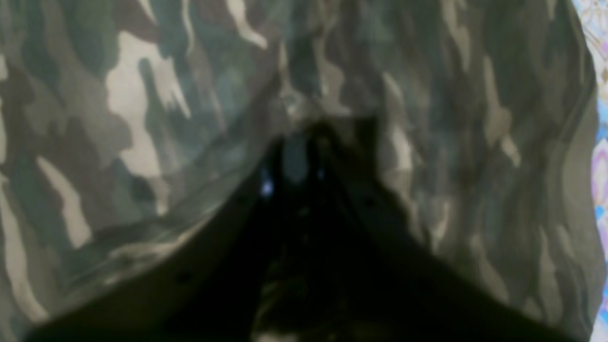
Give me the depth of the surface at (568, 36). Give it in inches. approx. 6.4 inches
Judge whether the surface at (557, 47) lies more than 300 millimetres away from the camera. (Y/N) N
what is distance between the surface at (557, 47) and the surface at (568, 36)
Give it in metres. approx. 0.009 metres
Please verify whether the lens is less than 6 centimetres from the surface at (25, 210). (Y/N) N
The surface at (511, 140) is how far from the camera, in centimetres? approx. 16.6 centimetres
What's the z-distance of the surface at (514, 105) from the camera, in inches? approx. 6.4 inches
